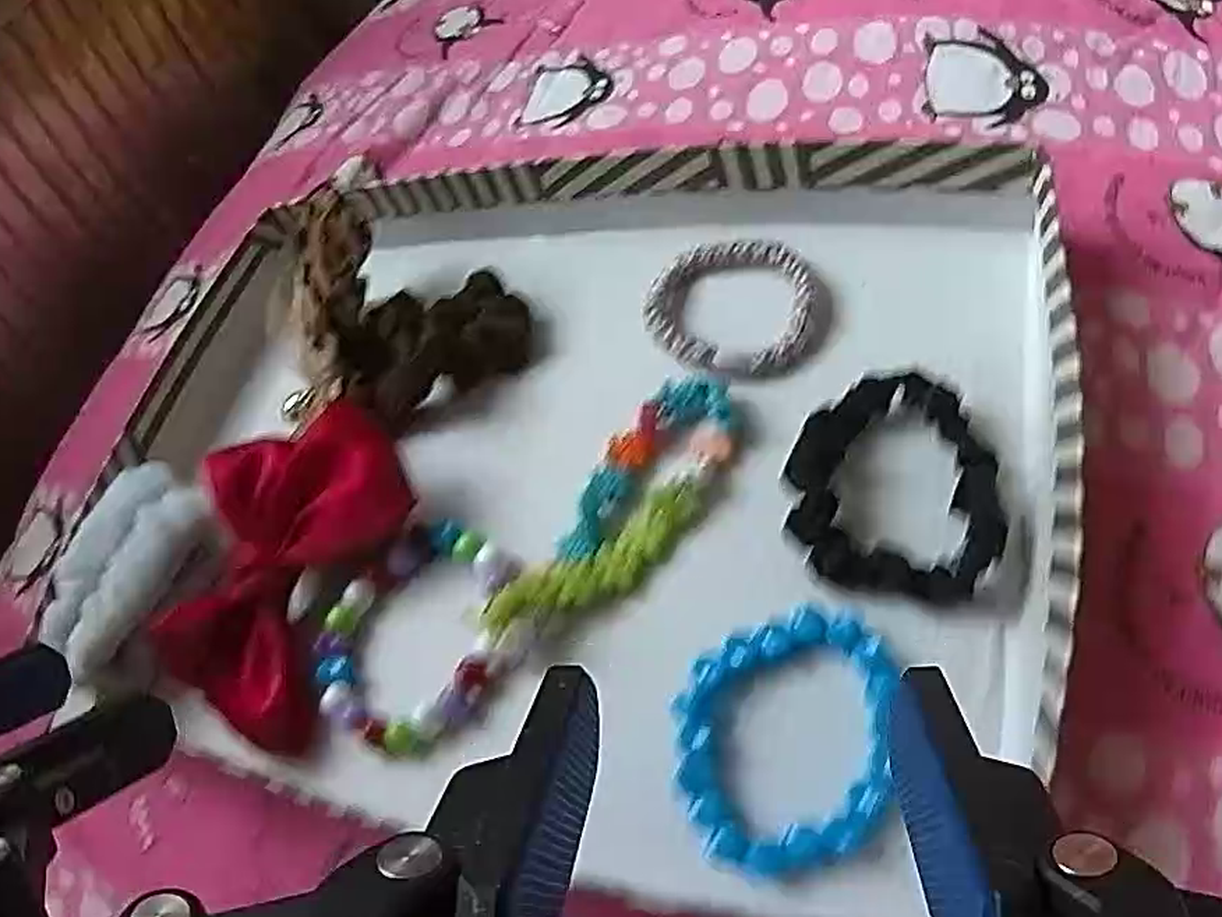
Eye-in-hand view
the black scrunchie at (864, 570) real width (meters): 0.051
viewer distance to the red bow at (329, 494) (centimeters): 23.9
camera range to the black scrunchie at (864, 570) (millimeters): 210
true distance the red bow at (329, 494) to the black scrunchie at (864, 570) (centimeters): 15.7
